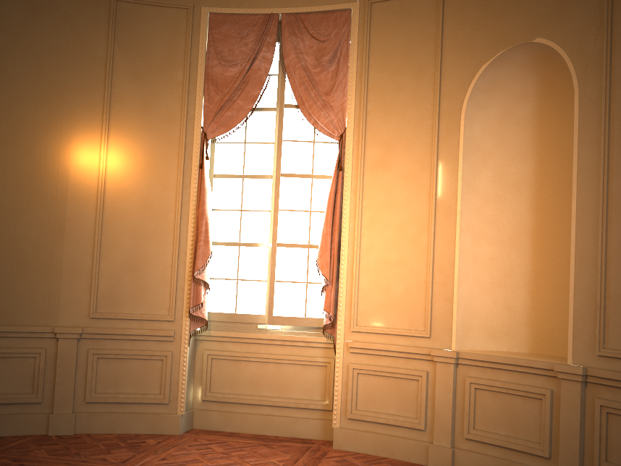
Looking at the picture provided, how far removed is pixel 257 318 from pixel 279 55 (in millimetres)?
2346

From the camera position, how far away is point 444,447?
4667 millimetres

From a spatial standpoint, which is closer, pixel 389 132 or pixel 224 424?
pixel 389 132

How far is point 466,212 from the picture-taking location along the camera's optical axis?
16.0ft

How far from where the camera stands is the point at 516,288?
4.89 meters

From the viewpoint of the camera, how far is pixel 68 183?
5.58 metres

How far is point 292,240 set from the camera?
18.6 ft

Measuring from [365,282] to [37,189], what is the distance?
284 cm

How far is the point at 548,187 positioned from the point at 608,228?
97cm

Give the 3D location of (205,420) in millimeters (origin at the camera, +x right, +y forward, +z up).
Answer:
(-941, 5740, -1682)

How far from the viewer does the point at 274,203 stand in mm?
5697

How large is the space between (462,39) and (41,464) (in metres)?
4.37

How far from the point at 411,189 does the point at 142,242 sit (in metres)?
2.37

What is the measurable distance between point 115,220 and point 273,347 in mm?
1764

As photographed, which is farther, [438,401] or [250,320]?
[250,320]

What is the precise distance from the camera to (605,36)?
4046mm

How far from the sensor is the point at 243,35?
5.81 m

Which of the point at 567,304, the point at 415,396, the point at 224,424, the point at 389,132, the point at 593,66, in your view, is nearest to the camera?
the point at 593,66

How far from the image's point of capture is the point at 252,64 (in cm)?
577

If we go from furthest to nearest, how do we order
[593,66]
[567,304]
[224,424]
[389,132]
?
1. [224,424]
2. [389,132]
3. [567,304]
4. [593,66]

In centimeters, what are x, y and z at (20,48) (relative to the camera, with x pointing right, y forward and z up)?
(-240, 553, 152)

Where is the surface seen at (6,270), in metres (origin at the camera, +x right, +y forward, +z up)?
(-2.47, 5.37, -0.31)

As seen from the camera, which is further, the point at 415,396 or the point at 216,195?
the point at 216,195
